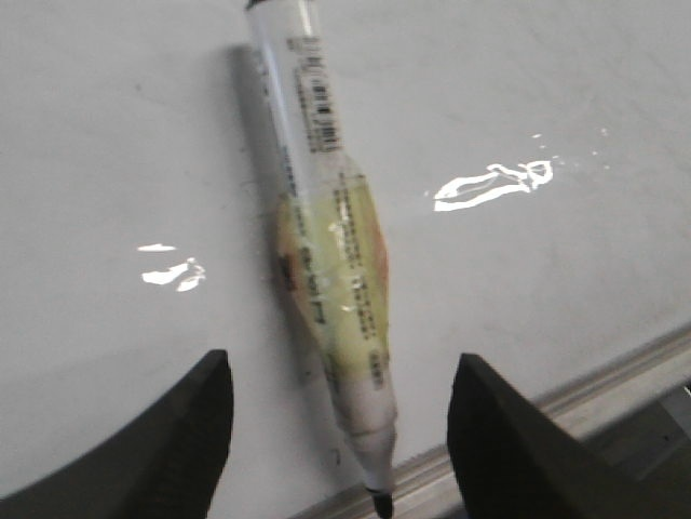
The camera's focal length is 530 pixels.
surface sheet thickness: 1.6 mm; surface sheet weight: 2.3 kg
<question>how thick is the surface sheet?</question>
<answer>the surface sheet is 1.6 mm thick.</answer>
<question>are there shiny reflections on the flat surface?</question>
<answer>yes, there are</answer>
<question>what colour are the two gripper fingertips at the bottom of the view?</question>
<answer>they're black.</answer>
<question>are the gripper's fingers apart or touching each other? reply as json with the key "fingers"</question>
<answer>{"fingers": "apart"}</answer>
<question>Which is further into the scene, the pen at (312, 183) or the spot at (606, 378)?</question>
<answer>Of the pen at (312, 183) and the spot at (606, 378), the one farther from the camera is the spot at (606, 378).</answer>
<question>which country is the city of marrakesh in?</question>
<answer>marrakesh is in morocco.</answer>
